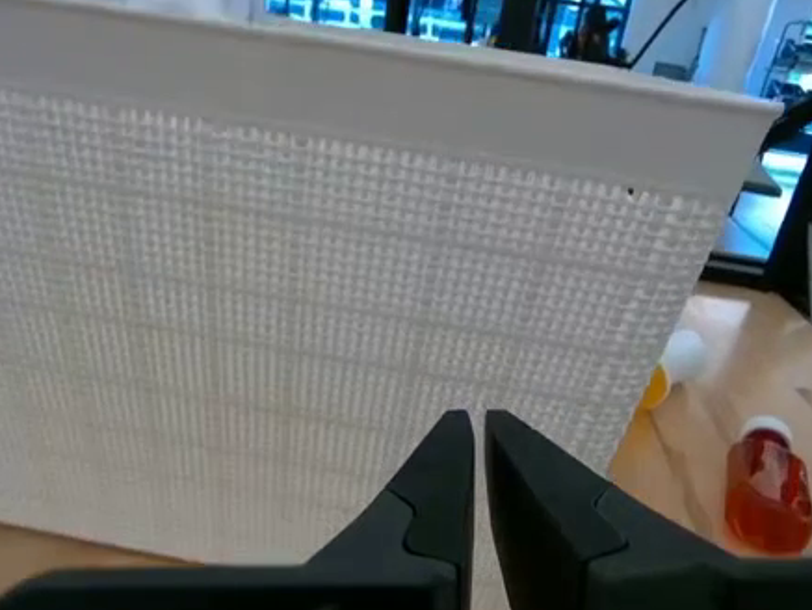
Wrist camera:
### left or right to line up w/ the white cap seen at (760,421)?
Right

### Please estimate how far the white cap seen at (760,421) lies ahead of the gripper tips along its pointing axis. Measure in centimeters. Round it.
25 centimeters

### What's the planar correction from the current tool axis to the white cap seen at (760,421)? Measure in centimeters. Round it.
21 centimeters to the right, then 14 centimeters down

